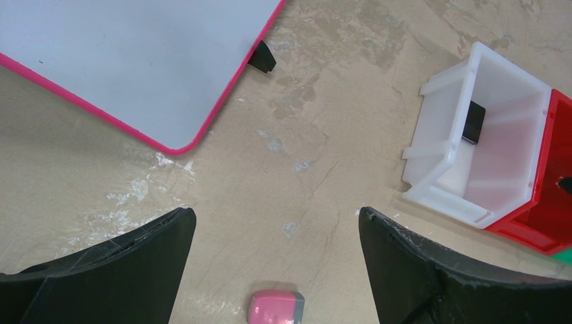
Operator: Is the white bin at [471, 180]'s pixel x-coordinate greater than half the image width?
(A) yes
(B) no
Robot: A
Operator: Suppose the white bin at [471, 180] gets flicked horizontally so it leaves the picture as soon as possible. Does it go right or left?
(A) right
(B) left
Robot: A
